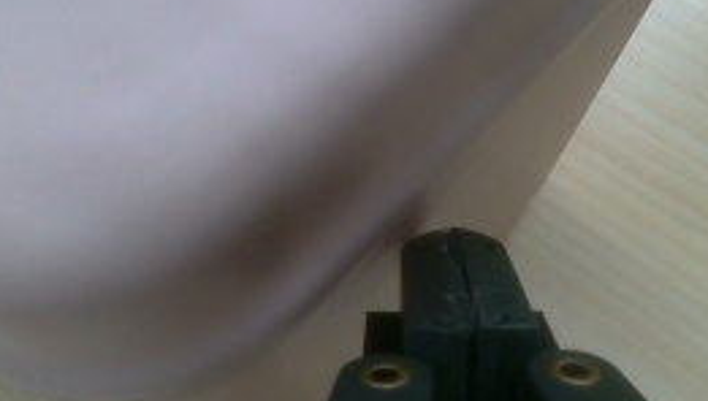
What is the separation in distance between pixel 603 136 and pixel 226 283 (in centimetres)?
19.8

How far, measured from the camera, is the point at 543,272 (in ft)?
0.672

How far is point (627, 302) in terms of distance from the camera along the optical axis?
199mm

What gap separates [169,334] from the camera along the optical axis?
78mm

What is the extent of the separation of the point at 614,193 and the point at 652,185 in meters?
0.016

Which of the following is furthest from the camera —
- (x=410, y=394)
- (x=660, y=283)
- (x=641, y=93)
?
(x=641, y=93)

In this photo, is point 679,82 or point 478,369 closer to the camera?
point 478,369

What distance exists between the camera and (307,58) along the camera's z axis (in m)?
0.076

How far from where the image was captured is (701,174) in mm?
224

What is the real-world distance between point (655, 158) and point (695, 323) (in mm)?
68

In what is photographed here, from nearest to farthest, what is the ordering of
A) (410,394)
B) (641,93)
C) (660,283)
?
1. (410,394)
2. (660,283)
3. (641,93)

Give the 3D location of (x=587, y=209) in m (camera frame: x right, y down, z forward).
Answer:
(0.088, 0.004, 0.216)

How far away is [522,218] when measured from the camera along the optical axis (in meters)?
0.215

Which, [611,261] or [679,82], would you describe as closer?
[611,261]

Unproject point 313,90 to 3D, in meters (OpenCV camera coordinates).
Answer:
(-0.005, -0.014, 0.075)

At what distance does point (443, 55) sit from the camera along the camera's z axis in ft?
0.261

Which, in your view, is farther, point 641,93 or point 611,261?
point 641,93

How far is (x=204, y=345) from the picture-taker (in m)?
0.080

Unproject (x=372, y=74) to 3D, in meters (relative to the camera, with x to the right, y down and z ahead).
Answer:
(0.003, -0.016, 0.076)

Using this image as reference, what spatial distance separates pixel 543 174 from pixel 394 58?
0.145 metres

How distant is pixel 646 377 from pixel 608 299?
2.9cm

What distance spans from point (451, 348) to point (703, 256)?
0.579ft

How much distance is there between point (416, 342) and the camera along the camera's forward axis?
2.95 inches
